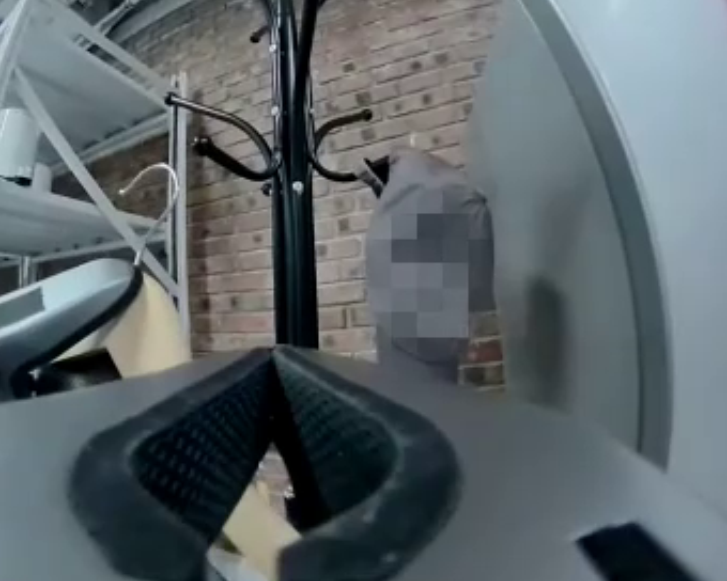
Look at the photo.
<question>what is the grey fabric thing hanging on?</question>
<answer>a hook of the black coat stand</answer>
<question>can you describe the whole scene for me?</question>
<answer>a black coat stand with curved hooks stands by a brick wall, with something grey made of fabric hanging on its right side. there's a light metal shelving unit and a hanger on the left, and a smooth grey panel on the right. the gripper's dark textured fingers fill the bottom of the view.</answer>
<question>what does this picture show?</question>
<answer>it's a gripper's view of a black coat stand with a grey fabric item hanging on it, in front of a brick wall.</answer>
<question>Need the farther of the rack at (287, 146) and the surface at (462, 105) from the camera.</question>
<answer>the surface at (462, 105)</answer>
